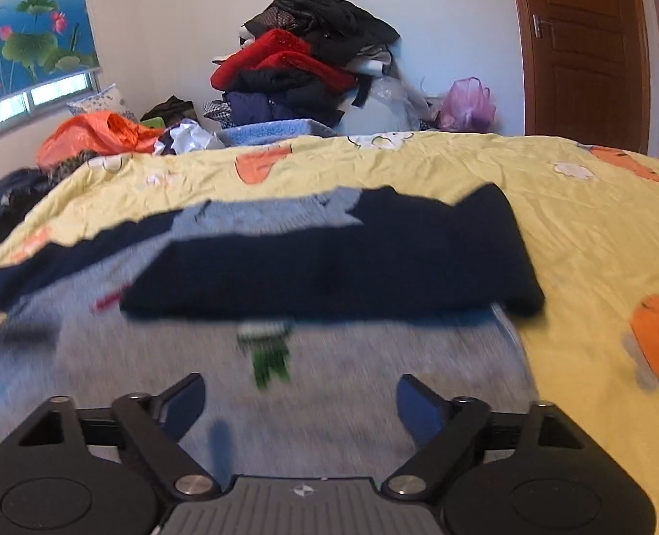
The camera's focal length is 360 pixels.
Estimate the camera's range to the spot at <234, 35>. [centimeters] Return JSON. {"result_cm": 207.4}
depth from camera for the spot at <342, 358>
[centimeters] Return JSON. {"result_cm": 18.0}
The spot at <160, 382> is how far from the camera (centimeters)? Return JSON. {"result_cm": 17.8}
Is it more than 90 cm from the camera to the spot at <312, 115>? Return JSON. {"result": true}
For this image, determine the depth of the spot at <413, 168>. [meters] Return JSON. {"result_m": 0.413}
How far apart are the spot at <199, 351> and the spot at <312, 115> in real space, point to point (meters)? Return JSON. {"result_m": 1.533}
